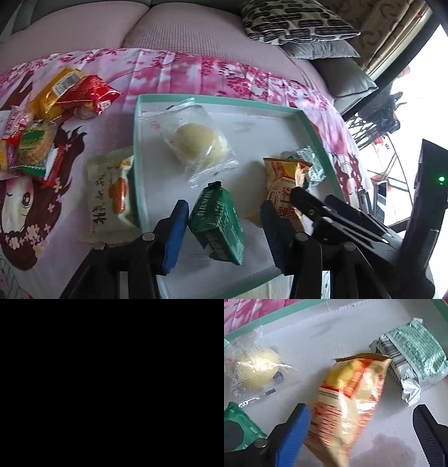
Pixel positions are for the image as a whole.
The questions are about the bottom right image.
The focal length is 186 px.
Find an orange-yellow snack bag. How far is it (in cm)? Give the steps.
Location: (350, 401)
Edges: (316, 398), (368, 421)
Size in pixels = sqrt((368 - 316)**2 + (421 - 398)**2) = 57 px
Physical size ~ 4.5 cm
Distance = focal length * physical size / size in pixels = 186 * 4.5 / 57 = 14.7 cm
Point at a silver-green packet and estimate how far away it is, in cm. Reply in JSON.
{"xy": [417, 355], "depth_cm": 16.0}
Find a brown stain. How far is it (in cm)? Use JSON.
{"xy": [384, 461], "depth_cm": 14.5}
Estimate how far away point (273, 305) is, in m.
0.274
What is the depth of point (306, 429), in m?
0.107
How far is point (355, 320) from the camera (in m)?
0.229
